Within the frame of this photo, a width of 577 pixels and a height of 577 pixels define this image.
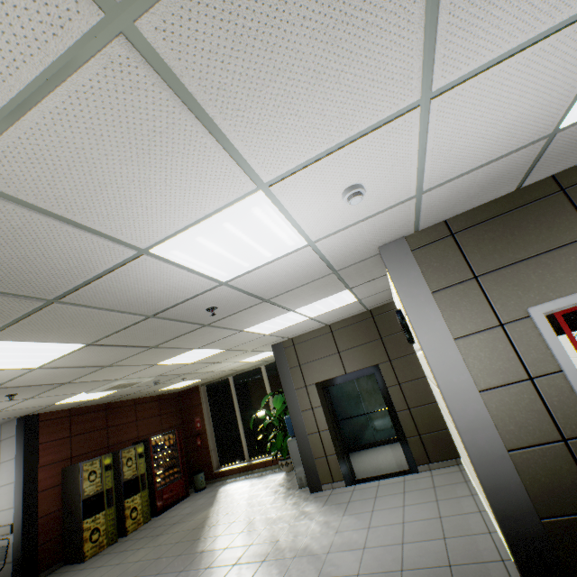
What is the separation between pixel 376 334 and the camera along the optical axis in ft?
21.1

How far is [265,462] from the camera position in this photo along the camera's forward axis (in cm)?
941

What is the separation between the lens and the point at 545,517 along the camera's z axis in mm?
2311

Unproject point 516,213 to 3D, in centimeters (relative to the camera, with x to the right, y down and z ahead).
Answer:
(224, -74, 284)

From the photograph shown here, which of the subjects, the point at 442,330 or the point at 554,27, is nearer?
the point at 554,27

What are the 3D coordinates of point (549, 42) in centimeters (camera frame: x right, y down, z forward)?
(129, -121, 143)

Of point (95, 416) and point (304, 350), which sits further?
point (95, 416)

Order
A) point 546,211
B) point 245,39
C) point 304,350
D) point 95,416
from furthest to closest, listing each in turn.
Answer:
point 95,416 > point 304,350 > point 546,211 > point 245,39

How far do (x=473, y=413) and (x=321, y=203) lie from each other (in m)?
2.31

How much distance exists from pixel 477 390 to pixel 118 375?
5880 millimetres

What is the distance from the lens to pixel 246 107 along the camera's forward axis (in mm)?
1296

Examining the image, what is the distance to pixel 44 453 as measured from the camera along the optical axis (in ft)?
22.3

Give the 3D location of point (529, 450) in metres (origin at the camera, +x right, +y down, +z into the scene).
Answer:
(2.03, 1.36, 2.43)

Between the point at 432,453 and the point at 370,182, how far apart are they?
18.7ft

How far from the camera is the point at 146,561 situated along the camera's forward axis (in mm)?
5301

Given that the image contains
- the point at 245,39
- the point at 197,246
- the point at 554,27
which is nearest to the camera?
the point at 245,39

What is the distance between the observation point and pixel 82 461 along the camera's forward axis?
7.44 metres

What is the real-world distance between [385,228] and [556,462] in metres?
2.42

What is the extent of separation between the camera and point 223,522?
6.05 meters

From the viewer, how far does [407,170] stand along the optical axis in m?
2.08

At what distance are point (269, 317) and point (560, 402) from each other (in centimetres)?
354

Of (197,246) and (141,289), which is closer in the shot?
(197,246)

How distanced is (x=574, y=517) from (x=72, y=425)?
9.65 m
